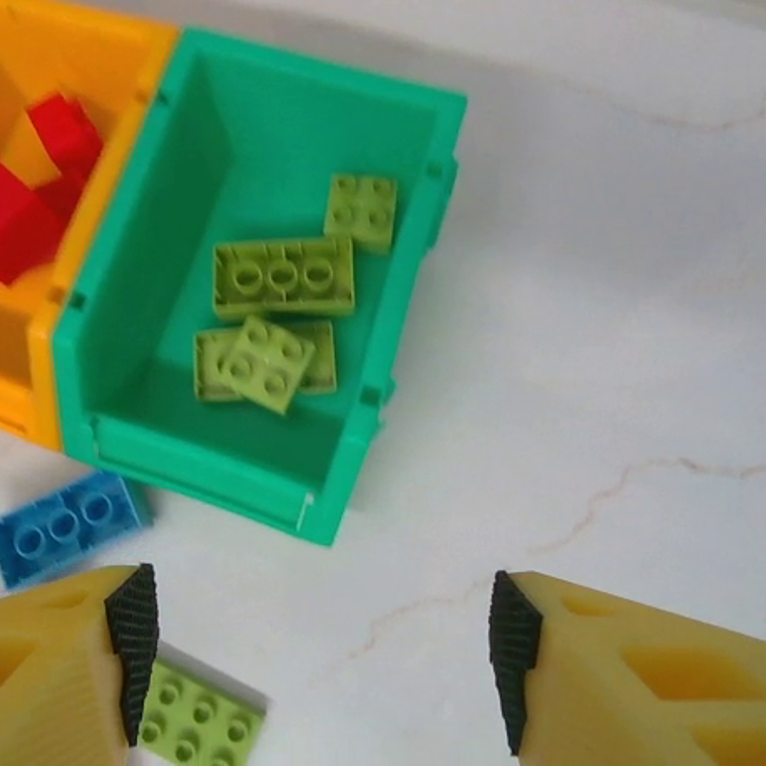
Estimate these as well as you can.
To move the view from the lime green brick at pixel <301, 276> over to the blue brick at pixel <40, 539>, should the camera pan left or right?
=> Left.
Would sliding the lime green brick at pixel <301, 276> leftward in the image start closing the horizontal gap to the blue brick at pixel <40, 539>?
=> Yes.
